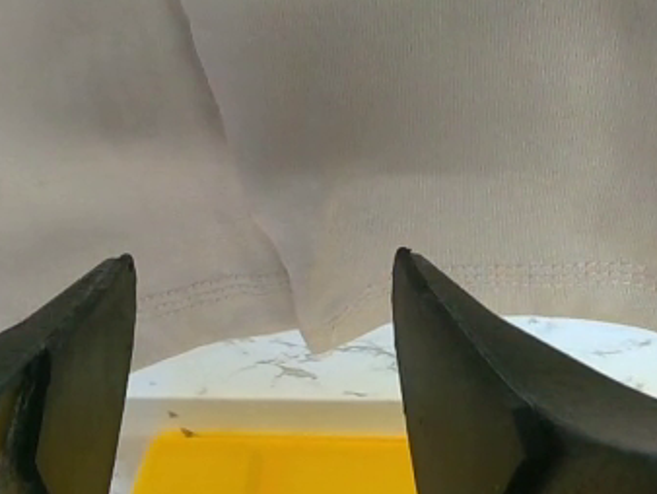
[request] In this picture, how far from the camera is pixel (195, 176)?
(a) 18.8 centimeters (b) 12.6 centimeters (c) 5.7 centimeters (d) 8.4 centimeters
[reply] a
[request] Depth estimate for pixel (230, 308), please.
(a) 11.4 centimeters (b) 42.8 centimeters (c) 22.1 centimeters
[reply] c
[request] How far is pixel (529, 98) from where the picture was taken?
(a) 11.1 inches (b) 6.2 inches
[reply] b
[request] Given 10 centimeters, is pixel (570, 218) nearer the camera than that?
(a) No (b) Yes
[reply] a
